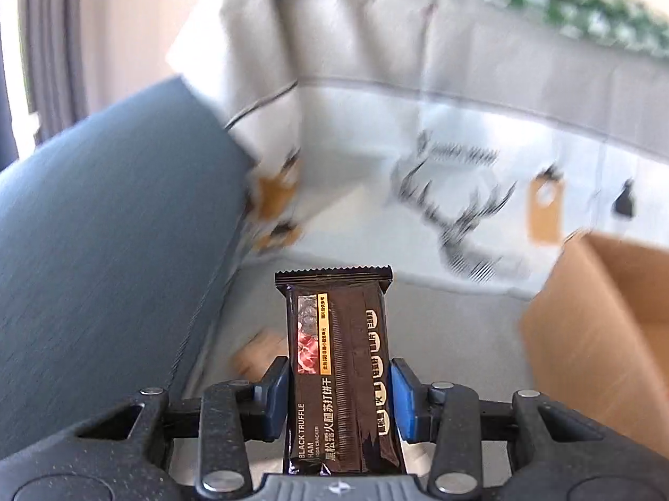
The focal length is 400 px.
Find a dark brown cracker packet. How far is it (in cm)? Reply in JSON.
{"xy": [341, 428], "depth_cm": 10.8}
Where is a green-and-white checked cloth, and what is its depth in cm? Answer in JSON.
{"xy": [577, 3], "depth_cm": 41.4}
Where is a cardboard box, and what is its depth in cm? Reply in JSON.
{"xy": [627, 327], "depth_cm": 22.0}
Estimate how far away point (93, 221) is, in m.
0.199
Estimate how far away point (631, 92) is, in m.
0.474
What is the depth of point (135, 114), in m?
0.313
